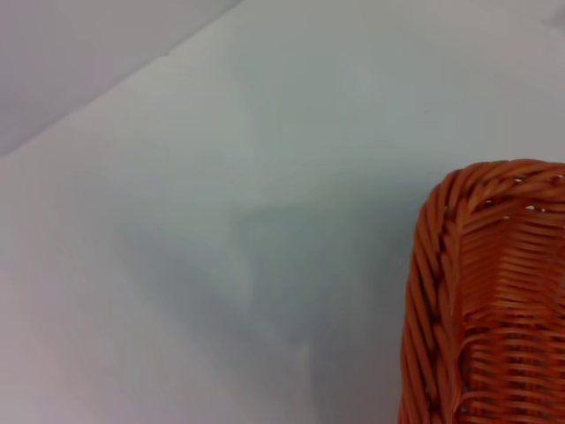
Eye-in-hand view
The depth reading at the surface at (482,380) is 0.244m.
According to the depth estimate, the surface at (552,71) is 0.343m from the camera.
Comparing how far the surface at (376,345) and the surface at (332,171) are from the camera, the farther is the surface at (332,171).
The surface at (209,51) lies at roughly 0.352m from the camera.
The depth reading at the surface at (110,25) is 0.303m.
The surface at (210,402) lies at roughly 0.243m from the camera.
